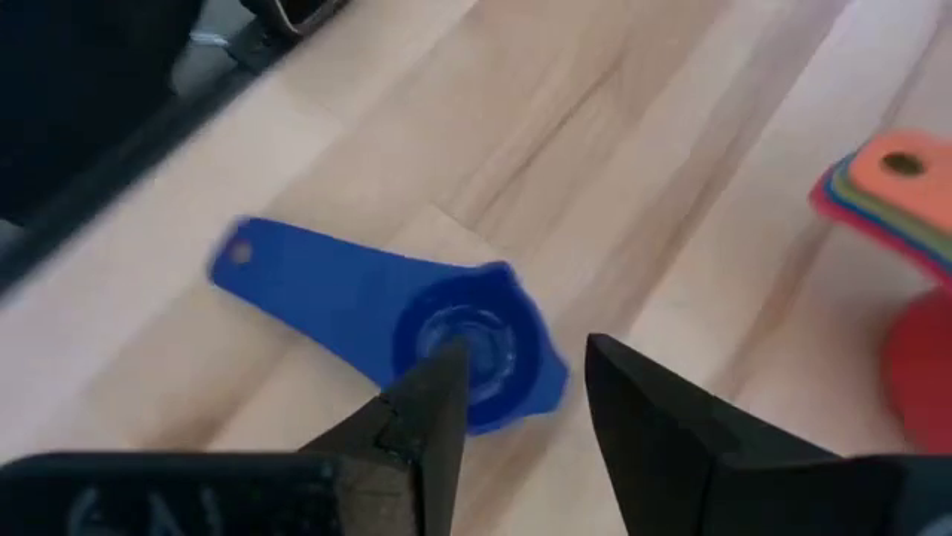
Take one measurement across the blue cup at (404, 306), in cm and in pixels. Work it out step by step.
Real size ~ 13.1 cm
Edge pixels: (239, 222), (564, 387)
Apparent size = sqrt((564 - 239)**2 + (387 - 222)**2) = 364 px
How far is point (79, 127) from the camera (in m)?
0.188
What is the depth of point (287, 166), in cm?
19.3
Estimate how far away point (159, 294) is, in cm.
17.5
